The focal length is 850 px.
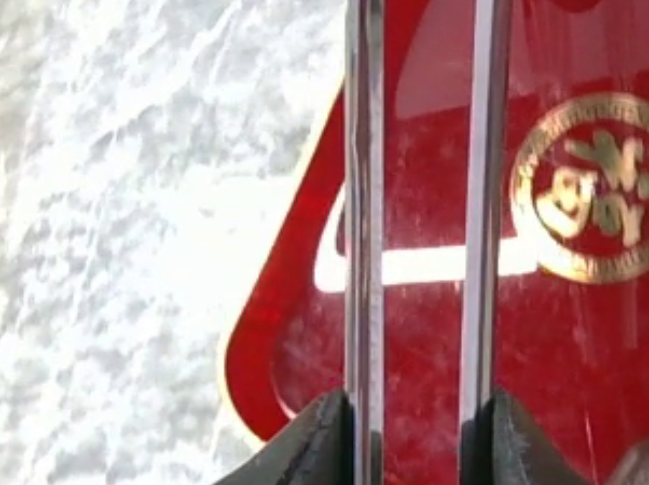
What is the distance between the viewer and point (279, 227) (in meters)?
0.273

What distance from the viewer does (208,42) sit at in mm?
317

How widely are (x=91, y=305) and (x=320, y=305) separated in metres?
0.096

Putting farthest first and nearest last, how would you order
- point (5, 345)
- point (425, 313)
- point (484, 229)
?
point (5, 345)
point (425, 313)
point (484, 229)

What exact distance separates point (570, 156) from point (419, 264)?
5.8cm

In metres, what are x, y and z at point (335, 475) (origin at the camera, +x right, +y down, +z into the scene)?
(0.002, 0.034, 0.124)

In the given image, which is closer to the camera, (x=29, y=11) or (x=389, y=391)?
(x=389, y=391)

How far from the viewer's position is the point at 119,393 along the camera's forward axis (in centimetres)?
32.2

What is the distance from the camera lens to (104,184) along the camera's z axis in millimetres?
332

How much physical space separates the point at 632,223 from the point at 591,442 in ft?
0.218

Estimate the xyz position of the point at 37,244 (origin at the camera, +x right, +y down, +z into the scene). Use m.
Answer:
(-0.109, 0.002, 0.344)

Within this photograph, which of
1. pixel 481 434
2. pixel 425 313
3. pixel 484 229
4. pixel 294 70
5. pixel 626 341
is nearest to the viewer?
pixel 481 434

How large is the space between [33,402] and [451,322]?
17.2cm

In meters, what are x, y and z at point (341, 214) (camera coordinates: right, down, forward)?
(0.006, -0.009, 0.282)

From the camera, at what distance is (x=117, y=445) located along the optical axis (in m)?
0.320

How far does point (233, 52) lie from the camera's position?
12.24 inches

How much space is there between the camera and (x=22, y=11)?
35.6cm

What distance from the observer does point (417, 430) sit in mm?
266

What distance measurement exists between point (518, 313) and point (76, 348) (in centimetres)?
17.1

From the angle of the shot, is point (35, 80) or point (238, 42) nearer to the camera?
point (238, 42)

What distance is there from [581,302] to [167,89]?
169mm

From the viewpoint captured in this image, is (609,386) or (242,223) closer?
(609,386)

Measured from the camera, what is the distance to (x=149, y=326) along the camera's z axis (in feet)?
1.043
